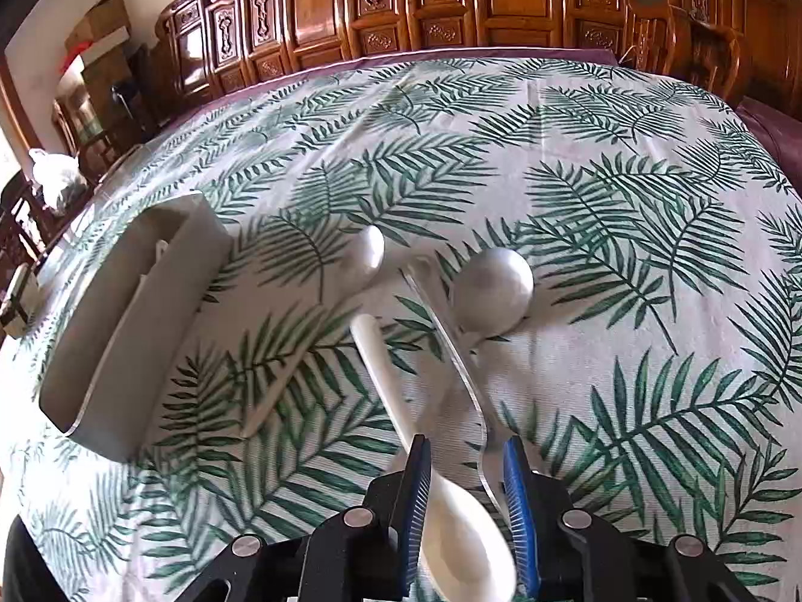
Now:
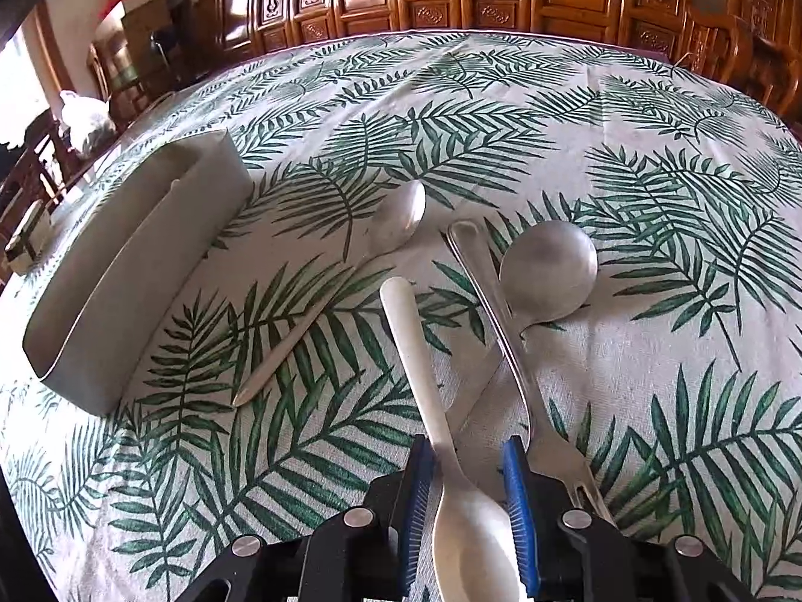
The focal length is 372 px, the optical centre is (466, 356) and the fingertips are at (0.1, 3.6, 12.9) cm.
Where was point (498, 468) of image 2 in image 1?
[464, 462]
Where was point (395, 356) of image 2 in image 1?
[370, 381]
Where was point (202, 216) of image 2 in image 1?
[191, 275]
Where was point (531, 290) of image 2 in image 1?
[477, 312]
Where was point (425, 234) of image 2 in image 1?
[386, 273]
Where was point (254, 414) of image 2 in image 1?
[261, 443]
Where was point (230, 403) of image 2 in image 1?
[239, 435]
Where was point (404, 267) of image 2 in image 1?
[371, 304]
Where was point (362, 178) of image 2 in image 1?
[327, 225]
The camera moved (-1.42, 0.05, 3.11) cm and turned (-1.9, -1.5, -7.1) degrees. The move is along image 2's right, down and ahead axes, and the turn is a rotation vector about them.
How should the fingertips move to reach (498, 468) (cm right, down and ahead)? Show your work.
Match in image 1: (464, 462)
Lens distortion: small
Without the rotation = (464, 462) rotated by (1.9, 1.5, 7.1) degrees = (461, 448)
Shift in x = 461 - 498 = -37 px
Pixels from centre = 461 - 466 = -5 px
Depth = (focal length * move right - pixels from centre * move ahead) / shift = (372 * (-1.42) - (-5) * 3.11) / (-37) = (-528.24 - (-15.55)) / (-37) = -512.69 / (-37) = 13.9 cm
Right of the camera = (x - centre x) * depth / focal length = (498 - 466) * 13.9 / 372 = 1.2 cm
Down from the camera = (y - centre y) * depth / focal length = (468 - 356) * 13.9 / 372 = 4.2 cm
Offset = (right, down, depth) - fingertips = (1.2, 4.2, 13.9) - (0.1, 3.6, 12.9) = (1.1, 0.6, 1.0) cm
Would the fingertips close on that exact spot? maybe
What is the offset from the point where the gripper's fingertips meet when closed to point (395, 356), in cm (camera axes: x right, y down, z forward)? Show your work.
Match in image 1: (370, 381)
Lens distortion: too large to triangulate
Depth ≈ 15.3 cm
Right of the camera = (x - centre x) * depth / focal length = (395 - 466) * 15.3 / 372 = -2.9 cm
Down from the camera = (y - centre y) * depth / focal length = (356 - 356) * 15.3 / 372 = 0.0 cm
Offset = (right, down, depth) - fingertips = (-2.9, 0.0, 15.3) - (0.1, 3.6, 12.9) = (-3.0, -3.6, 2.4) cm
Would the fingertips close on that exact spot? no
